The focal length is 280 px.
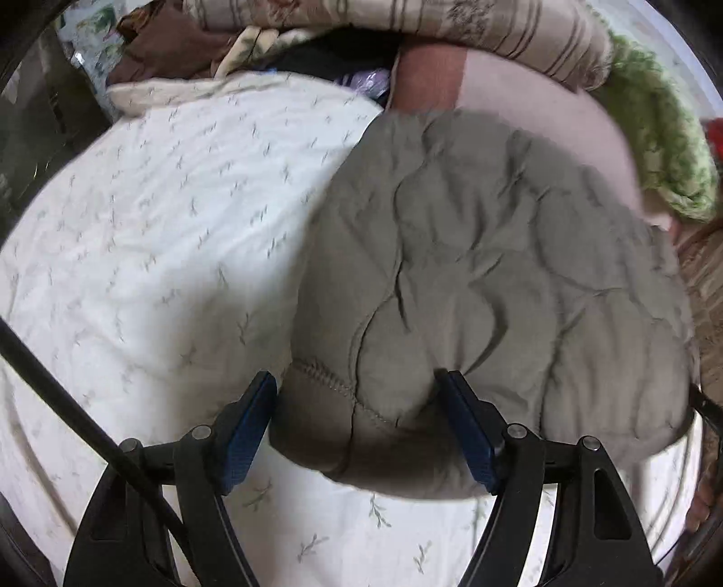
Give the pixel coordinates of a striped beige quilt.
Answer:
[475, 27]

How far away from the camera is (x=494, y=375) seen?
0.341 feet

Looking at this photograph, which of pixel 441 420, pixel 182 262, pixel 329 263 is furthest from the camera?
pixel 182 262

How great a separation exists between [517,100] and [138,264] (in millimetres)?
535

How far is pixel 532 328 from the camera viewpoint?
113 mm

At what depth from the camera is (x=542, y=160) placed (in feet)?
0.563

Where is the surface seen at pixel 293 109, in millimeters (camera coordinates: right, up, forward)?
(-94, 269, 313)

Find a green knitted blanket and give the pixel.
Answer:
[654, 135]

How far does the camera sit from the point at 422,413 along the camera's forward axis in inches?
3.94

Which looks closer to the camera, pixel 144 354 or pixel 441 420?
pixel 441 420

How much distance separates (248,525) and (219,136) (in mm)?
403

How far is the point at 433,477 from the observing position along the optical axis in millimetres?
93

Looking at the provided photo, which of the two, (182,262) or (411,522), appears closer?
(411,522)

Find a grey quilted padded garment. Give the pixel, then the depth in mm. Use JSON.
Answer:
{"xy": [488, 270], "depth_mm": 126}

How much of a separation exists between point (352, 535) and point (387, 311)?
144 millimetres

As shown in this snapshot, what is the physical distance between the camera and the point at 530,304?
0.118m

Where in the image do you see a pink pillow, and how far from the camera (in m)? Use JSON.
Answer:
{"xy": [542, 108], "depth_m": 0.290}

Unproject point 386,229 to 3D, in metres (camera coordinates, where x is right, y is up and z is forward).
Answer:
(0.013, 0.037, 0.138)

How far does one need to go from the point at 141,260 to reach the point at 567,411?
32.2 centimetres

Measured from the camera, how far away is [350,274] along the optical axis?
0.122 metres

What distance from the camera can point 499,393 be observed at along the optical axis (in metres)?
0.101
